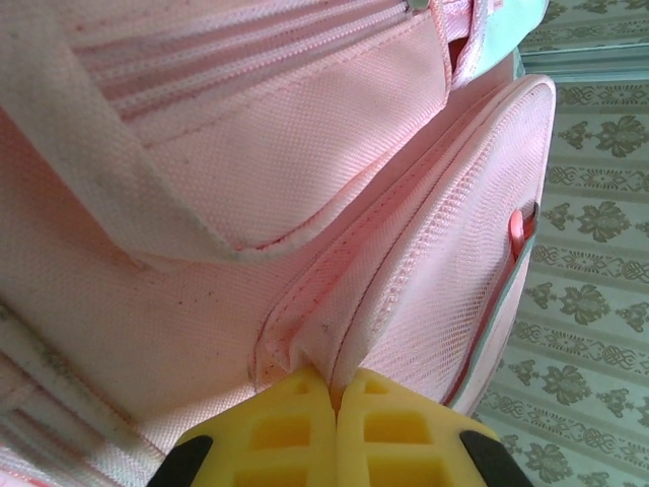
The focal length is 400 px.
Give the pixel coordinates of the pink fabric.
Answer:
(336, 349)

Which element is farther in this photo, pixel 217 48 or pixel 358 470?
pixel 217 48

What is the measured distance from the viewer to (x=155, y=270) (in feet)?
0.286

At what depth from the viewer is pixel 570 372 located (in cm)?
65.7

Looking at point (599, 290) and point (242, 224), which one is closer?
point (242, 224)

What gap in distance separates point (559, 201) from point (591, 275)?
135 millimetres

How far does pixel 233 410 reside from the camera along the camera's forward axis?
0.235ft

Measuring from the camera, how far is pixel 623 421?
614 mm

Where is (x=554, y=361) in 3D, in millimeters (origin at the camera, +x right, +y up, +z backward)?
(388, -201, -671)

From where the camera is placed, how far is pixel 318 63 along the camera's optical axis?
97mm

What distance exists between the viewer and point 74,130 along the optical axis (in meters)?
0.063

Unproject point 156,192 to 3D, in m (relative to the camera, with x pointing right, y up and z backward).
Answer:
(-0.031, 0.009, -0.072)

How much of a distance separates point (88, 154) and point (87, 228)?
0.056 ft

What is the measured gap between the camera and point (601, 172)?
0.651 metres

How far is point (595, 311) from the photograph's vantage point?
643mm

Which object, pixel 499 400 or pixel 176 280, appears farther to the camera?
pixel 499 400

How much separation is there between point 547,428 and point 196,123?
0.793m

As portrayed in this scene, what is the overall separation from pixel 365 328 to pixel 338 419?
0.027 m
